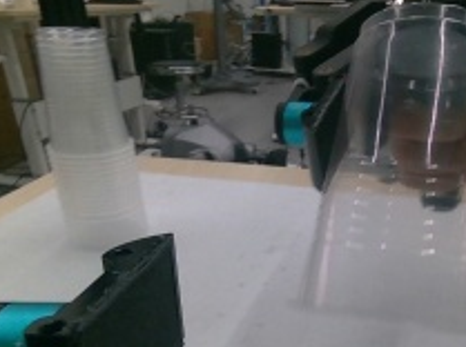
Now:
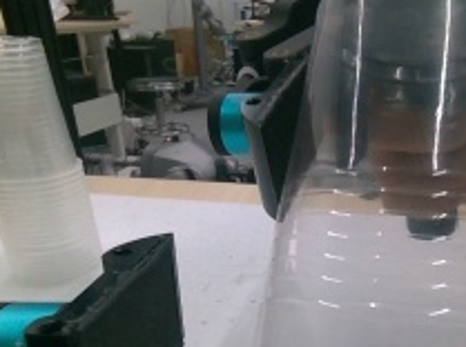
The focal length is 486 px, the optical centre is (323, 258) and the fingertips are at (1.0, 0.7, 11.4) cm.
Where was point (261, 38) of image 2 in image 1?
[311, 55]
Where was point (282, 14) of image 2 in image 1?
[325, 35]
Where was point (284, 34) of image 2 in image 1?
[328, 53]
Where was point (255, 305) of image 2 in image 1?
[285, 272]
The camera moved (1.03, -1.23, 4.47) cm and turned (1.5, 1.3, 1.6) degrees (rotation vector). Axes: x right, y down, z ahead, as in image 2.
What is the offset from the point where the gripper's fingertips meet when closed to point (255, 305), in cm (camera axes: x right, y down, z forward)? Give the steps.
Same point in image 1: (285, 272)
Lens distortion: small
Corrected for the turn = (285, 272) rotated by (-1.5, -1.3, -1.6) degrees = (274, 286)
Disparity in x = 274 − 255 = 19 px
Pixels from centre = 274 − 323 = -49 px
Depth = (focal length × move right − pixels from centre × move ahead) / disparity = (486 × 1.03 − (-49) × 4.47) / 19 = (500.58 − (-219.03)) / 19 = 719.61 / 19 = 37.9 cm
Right of the camera = (x − centre x) × depth / focal length = (255 − 323) × 37.9 / 486 = -5.3 cm
Down from the camera = (y − centre y) × depth / focal length = (305 − 258) × 37.9 / 486 = 3.7 cm
From the fingertips = (right, down, depth) − fingertips = (-5.3, 3.7, 37.9) − (1.0, 0.7, 11.4) = (-6.3, 3.0, 26.5) cm
If I closed now, would that point be between the fingertips? no
